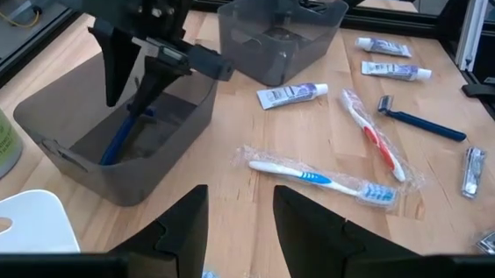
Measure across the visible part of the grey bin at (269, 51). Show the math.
Actual size ≈ 19.1 cm
Opposite edges: (220, 38), (333, 38)
Apparent size = 333 - 220 = 113 px
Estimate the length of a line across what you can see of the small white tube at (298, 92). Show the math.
Actual size ≈ 10.3 cm
Opposite edges: (260, 100), (327, 87)
Apparent size = √((327 - 260)² + (100 - 87)²) = 68 px
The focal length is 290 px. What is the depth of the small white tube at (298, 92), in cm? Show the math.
Depth = focal length × actual size / apparent size = 290 × 10.3 / 68 = 43.9 cm
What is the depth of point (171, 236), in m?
0.07
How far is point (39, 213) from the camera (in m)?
0.22
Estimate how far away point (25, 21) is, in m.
2.29
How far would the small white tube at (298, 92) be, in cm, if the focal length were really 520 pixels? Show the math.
Depth = focal length × actual size / apparent size = 520 × 10.3 / 68 = 78.8 cm
